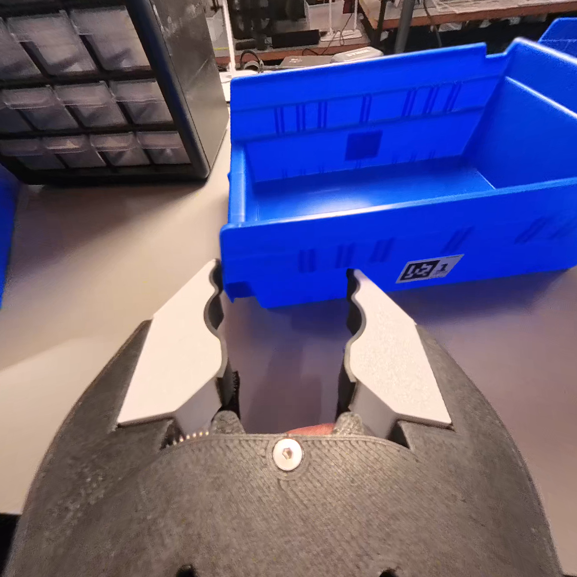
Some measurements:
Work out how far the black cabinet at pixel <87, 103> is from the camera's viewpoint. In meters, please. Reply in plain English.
The distance between the lens and the black cabinet at pixel <87, 103> is 0.253 meters.

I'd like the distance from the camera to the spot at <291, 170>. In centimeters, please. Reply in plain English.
Seen from the camera, the spot at <291, 170> lies at a depth of 28.7 centimeters.

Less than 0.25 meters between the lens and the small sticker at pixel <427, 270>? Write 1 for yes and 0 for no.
1

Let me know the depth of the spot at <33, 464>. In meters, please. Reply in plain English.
The spot at <33, 464> is at a depth of 0.155 meters.

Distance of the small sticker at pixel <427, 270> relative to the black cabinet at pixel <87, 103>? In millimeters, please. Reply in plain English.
Measured in 3D, the distance from the black cabinet at pixel <87, 103> to the small sticker at pixel <427, 270> is 366 millimeters.

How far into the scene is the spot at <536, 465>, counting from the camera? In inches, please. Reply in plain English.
In this image, the depth of the spot at <536, 465> is roughly 5.3 inches.

